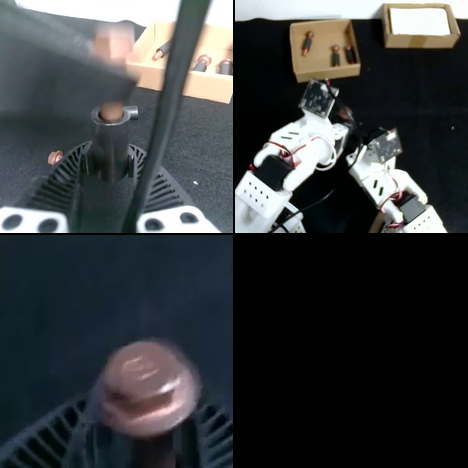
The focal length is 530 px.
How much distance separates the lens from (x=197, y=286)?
0.30m

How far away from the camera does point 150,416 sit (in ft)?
0.36

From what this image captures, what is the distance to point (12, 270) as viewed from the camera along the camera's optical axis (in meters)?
0.29

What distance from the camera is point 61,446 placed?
0.11 m

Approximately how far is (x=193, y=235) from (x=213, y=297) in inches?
1.70

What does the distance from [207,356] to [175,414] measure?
0.17 m

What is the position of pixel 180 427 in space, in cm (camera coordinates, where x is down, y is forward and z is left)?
(1.6, 11.6, -1.4)

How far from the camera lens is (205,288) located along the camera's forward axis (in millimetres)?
296

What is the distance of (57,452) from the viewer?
10.8 cm

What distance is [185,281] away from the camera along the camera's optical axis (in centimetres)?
29.7

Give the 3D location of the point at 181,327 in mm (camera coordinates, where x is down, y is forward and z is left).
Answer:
(-13, 285, -35)

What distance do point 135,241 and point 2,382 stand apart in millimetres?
110

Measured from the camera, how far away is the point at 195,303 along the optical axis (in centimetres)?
29.2

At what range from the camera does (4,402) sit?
0.26 m

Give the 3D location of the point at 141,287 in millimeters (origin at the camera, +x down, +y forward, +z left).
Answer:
(-35, 294, -14)
